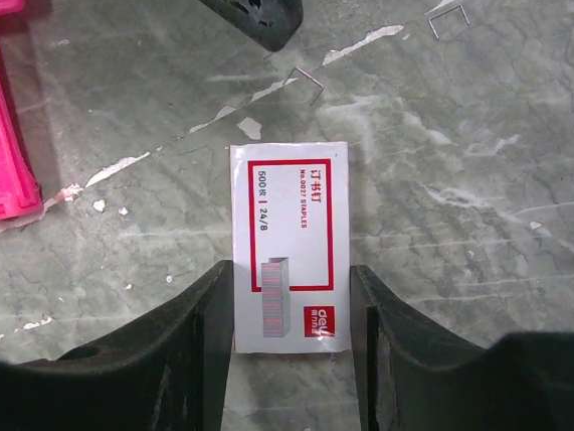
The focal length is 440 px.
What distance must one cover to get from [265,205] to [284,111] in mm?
35

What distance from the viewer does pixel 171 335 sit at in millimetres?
87

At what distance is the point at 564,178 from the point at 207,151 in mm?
126

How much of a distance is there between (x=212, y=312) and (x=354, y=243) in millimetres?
58

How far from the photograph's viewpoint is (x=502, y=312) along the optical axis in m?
0.149

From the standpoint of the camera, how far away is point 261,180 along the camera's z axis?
146mm

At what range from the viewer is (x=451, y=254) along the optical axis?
0.150 meters

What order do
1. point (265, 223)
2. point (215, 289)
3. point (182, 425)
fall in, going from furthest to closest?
point (265, 223) → point (215, 289) → point (182, 425)

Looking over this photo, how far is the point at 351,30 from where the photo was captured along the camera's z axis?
0.498ft

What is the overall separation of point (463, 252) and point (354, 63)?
7.6 centimetres

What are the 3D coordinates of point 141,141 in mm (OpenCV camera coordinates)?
(-51, -26, 157)

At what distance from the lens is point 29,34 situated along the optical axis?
0.523 ft

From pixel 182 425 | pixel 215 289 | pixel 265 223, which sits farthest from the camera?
pixel 265 223

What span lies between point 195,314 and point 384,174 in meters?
0.083

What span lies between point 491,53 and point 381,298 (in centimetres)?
10.1

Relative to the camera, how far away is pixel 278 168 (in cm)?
14.6

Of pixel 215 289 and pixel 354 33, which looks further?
pixel 354 33

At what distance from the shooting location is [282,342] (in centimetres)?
14.8

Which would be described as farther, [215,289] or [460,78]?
[460,78]

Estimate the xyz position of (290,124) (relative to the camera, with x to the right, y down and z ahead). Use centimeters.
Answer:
(0.1, -3.2, 15.3)

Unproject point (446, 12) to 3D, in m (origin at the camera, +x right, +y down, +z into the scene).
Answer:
(0.056, -0.071, 0.150)

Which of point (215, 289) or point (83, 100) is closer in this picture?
point (215, 289)

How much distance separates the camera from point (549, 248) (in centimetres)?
14.8
